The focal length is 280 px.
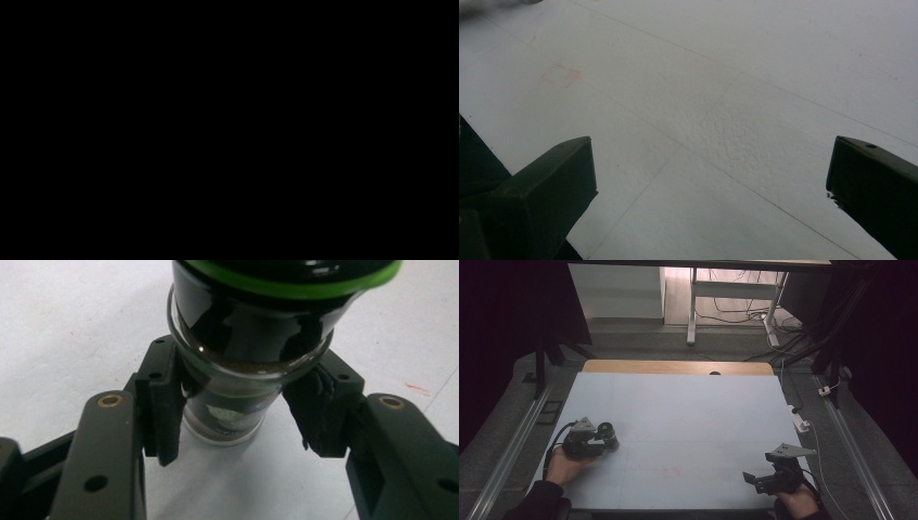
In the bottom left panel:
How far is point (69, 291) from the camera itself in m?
0.16

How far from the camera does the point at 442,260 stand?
8.10 inches

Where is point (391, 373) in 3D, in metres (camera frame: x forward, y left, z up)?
(0.162, -0.092, 0.009)

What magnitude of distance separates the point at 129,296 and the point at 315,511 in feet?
0.50

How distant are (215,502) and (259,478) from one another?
23 mm

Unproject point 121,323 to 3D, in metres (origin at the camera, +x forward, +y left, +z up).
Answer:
(0.154, 0.061, 0.038)

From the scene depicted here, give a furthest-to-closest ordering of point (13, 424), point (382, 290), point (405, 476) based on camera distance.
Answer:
1. point (382, 290)
2. point (13, 424)
3. point (405, 476)

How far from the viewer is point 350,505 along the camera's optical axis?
0.13m

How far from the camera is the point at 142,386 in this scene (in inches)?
2.85

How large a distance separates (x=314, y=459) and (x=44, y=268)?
0.19 metres

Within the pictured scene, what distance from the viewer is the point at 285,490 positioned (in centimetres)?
12.9

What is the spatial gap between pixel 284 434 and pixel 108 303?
12.3 cm

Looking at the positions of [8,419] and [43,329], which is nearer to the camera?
[8,419]

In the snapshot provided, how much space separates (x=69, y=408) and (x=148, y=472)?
5.0 centimetres

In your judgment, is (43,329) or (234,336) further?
(43,329)

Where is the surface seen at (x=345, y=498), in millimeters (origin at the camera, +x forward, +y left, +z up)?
(131, -53, -50)

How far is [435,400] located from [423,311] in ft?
0.21

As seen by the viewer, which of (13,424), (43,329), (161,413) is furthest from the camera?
(43,329)

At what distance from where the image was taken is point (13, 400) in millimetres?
130

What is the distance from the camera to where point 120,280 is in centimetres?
16.6

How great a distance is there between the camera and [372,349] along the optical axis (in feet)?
0.55

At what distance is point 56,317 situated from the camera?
0.15 m

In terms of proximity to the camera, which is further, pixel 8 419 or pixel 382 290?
pixel 382 290
